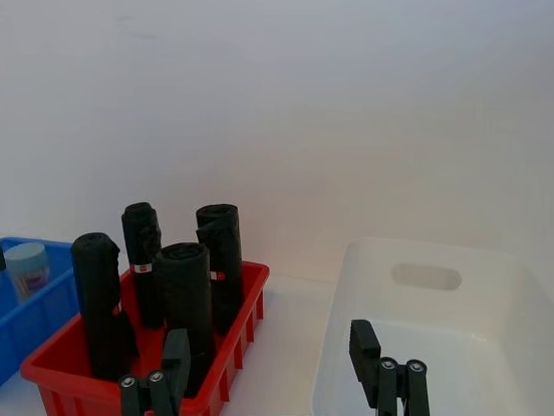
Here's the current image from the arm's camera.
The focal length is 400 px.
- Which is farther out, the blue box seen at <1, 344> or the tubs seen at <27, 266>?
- the tubs
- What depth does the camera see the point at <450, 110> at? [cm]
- about 48.6 centimeters
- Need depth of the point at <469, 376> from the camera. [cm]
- about 42.5 centimeters
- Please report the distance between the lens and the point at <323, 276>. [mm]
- about 614 millimeters
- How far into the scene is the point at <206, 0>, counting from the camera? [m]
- about 0.504 meters
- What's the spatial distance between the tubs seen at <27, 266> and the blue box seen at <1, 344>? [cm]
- about 13.0 centimeters
